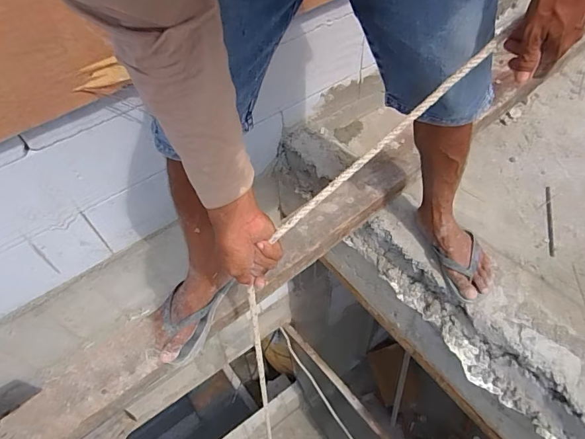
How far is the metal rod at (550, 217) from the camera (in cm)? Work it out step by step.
Edge pixels: (547, 186), (552, 257)
Physical span ≈ 19.6 cm
Span in the image = √((552 − 547)² + (257 − 186)²) = 71 px
Focal length ≈ 400 px
Distance from the camera = focal length × physical span / span in the image = 400 × 19.6 / 71 = 110.4 cm
